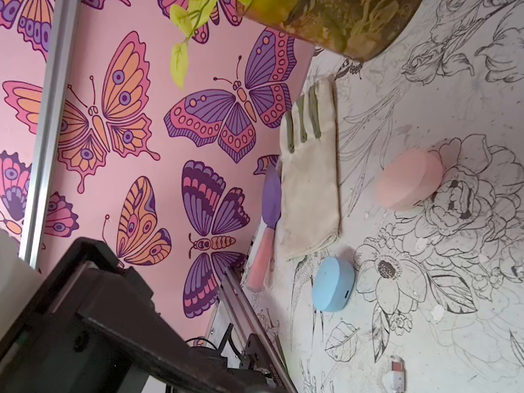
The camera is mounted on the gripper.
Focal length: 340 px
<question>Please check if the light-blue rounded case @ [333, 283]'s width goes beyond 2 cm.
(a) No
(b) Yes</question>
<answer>(b) Yes</answer>
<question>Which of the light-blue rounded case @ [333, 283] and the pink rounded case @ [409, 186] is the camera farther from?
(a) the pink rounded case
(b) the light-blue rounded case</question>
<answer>(b) the light-blue rounded case</answer>
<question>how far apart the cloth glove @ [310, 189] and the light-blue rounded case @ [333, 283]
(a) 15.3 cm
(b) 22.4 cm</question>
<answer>(a) 15.3 cm</answer>
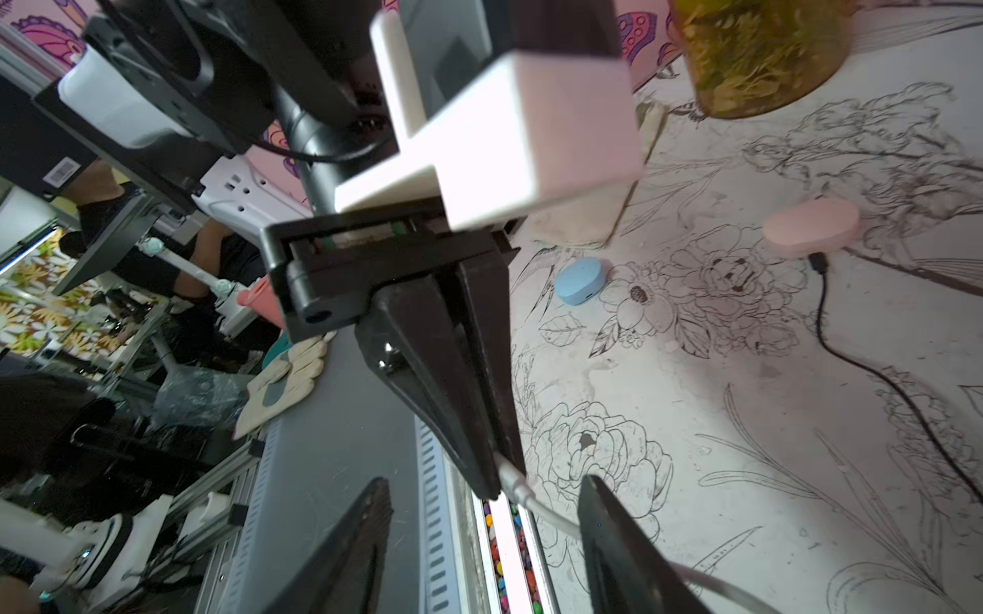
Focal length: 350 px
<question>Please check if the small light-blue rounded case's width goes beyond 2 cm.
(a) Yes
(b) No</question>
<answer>(a) Yes</answer>
